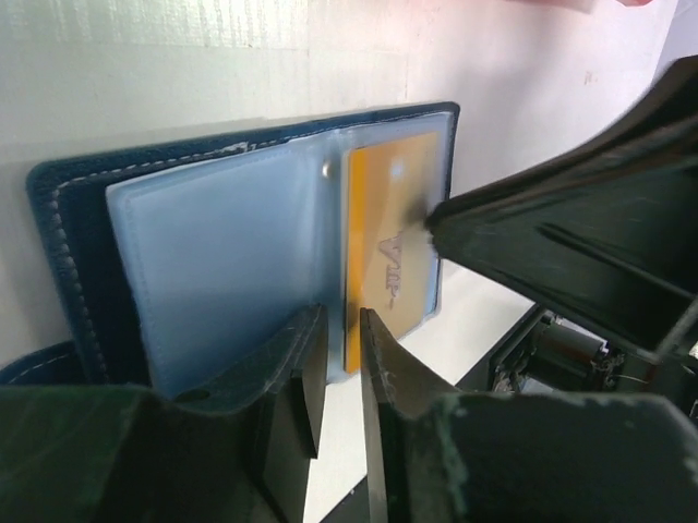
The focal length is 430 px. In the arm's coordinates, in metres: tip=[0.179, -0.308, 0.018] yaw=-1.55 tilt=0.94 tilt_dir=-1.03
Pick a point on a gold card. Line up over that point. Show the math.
Gold card: at (388, 250)
Spot straight below the gripper: (339, 311)
Offset right in the image: about 0.027 m
Offset up in the image: about 0.014 m
Image right, in the arm's axes = (cos(yaw), sin(yaw)) = (cos(-1.55), sin(-1.55)) = (0.021, -1.000)
Image up, in the arm's axes = (-sin(yaw), cos(yaw)) = (1.000, 0.021)
Move = offset right * image right + offset up * image up = 0.027 * (0.021, -1.000) + 0.014 * (1.000, 0.021) = (0.015, -0.027) m
Goal = tip + move = (0.179, -0.308) + (0.015, -0.027) = (0.194, -0.335) m
Length of the move = sqrt(0.015^2 + (-0.027)^2) = 0.031 m
Lined up before moving (within 0.02 m)? 0.031 >= 0.02, so no
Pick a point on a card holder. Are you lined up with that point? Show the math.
Card holder: at (67, 187)
Spot straight below the gripper: (339, 311)
Offset right in the image: about -0.069 m
Offset up in the image: about 0.059 m
Image right, in the arm's axes = (cos(yaw), sin(yaw)) = (cos(-1.55), sin(-1.55)) = (0.021, -1.000)
Image up, in the arm's axes = (-sin(yaw), cos(yaw)) = (1.000, 0.021)
Move = offset right * image right + offset up * image up = -0.069 * (0.021, -1.000) + 0.059 * (1.000, 0.021) = (0.058, 0.070) m
Goal = tip + move = (0.179, -0.308) + (0.058, 0.070) = (0.237, -0.238) m
Length of the move = sqrt(0.058^2 + 0.070^2) = 0.091 m
Lined up (within 0.02 m)? 0.091 >= 0.02, so no
